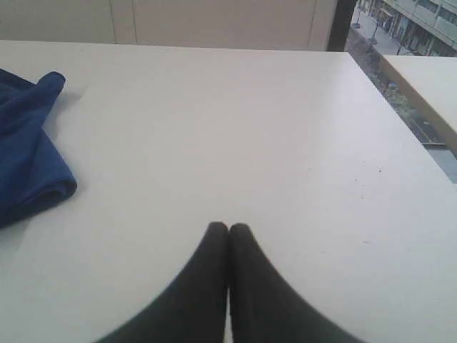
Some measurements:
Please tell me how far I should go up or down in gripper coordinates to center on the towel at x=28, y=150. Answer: Down 55 mm
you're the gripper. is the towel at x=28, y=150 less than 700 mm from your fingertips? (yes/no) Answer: Yes
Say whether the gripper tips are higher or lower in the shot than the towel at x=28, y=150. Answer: Lower
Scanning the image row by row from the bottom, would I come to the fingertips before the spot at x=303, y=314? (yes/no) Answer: No
